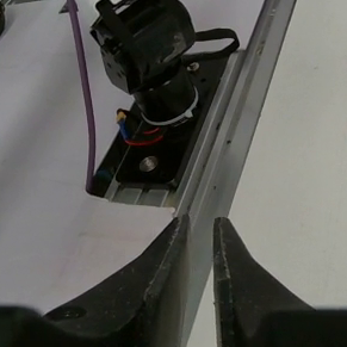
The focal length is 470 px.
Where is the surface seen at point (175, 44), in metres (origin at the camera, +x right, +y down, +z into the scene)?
(0.003, -0.116, 0.422)

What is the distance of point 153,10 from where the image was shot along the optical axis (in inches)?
16.11

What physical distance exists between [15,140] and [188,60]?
0.24 meters

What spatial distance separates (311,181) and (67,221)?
0.801ft

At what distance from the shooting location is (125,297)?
8.5 centimetres

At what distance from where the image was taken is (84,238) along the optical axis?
0.46m

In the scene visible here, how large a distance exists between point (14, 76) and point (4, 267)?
0.35m

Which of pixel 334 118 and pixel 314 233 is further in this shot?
pixel 334 118

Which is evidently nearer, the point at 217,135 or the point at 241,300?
the point at 241,300

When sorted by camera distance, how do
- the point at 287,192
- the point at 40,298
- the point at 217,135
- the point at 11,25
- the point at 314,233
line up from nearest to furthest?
the point at 314,233 < the point at 287,192 < the point at 40,298 < the point at 217,135 < the point at 11,25

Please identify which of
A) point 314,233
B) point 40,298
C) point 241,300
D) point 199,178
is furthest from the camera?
point 199,178

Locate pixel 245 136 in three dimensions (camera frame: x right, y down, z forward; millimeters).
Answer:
(74, -38, 476)

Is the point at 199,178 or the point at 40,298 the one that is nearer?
the point at 40,298

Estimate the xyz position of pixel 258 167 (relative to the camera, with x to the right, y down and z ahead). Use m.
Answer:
(0.080, -0.006, 0.432)

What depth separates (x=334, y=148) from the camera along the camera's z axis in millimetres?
413

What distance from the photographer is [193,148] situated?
1.567 ft

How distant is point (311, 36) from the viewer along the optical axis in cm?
52.9

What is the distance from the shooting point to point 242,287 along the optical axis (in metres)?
0.09

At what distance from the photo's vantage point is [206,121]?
0.50 m

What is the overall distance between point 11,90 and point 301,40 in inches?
16.51

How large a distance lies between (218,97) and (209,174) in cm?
10.6

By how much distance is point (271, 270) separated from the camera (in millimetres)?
360

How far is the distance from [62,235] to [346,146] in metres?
0.28
